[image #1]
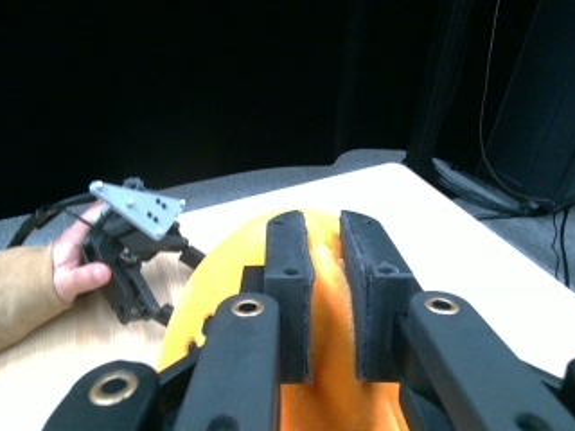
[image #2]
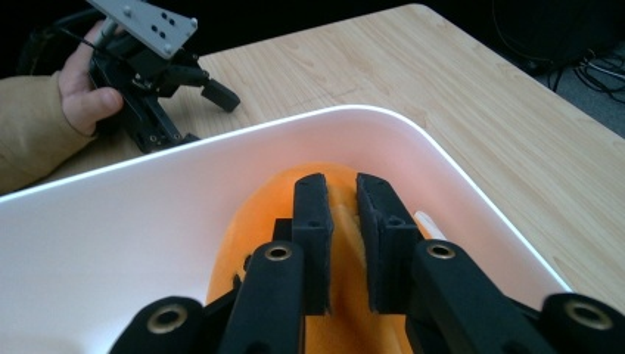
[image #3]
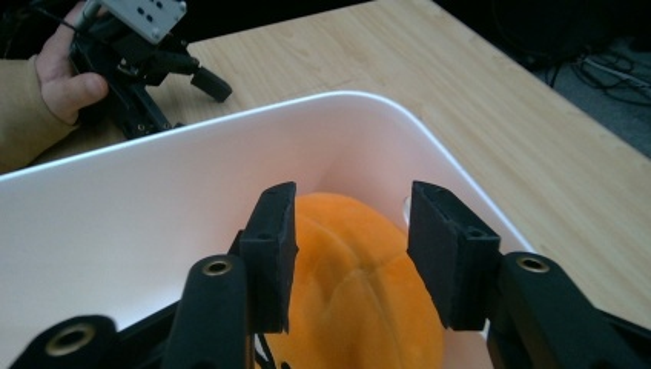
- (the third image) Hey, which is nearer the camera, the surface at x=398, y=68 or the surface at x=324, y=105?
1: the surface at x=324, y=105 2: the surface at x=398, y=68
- 1
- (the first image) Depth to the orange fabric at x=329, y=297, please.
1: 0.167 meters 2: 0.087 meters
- 2
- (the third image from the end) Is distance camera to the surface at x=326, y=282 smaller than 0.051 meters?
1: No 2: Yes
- 1
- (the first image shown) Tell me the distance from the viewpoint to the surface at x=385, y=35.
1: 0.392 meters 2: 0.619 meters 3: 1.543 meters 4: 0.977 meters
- 3
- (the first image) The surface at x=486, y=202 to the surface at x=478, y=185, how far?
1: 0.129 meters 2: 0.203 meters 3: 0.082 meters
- 3
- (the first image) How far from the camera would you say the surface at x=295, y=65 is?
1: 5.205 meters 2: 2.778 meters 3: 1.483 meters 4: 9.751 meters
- 3
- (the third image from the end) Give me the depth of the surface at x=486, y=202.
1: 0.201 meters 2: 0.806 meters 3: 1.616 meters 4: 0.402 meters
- 3
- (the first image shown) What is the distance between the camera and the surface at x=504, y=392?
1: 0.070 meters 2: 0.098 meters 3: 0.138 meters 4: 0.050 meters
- 4
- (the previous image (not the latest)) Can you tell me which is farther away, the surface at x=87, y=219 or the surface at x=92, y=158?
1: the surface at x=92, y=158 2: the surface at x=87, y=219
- 1
